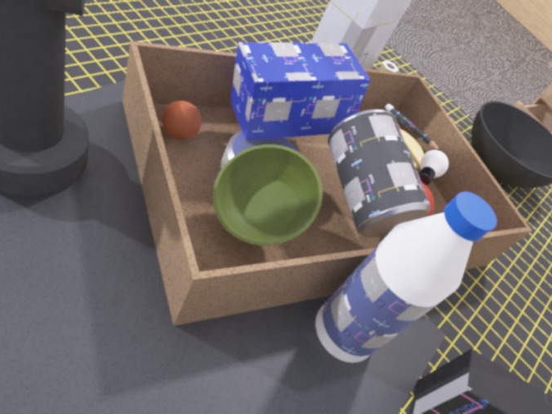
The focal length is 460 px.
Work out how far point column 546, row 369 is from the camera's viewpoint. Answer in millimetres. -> 473
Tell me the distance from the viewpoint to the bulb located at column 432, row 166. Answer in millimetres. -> 524
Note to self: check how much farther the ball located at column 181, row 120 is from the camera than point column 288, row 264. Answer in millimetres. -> 112
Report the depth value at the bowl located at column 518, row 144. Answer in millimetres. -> 712
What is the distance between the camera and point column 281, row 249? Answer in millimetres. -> 445
